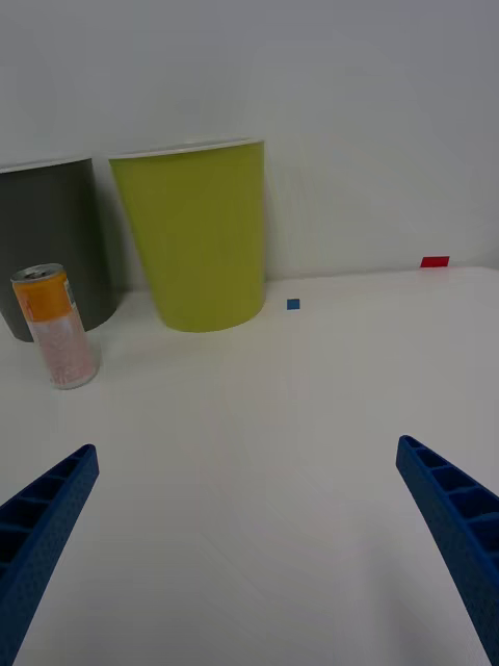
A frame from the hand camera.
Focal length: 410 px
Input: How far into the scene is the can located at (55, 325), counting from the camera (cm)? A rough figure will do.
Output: 43 centimetres.
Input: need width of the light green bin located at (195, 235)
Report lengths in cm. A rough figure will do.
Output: Close to 17 centimetres.
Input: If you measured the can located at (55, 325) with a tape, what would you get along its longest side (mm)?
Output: 140 millimetres, roughly.
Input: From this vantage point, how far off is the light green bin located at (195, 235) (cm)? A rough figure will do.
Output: The depth is 48 centimetres.
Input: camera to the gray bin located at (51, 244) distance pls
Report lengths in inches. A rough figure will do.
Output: It's roughly 20 inches from the lens.
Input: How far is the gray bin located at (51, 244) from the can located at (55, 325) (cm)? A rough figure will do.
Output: 14 centimetres
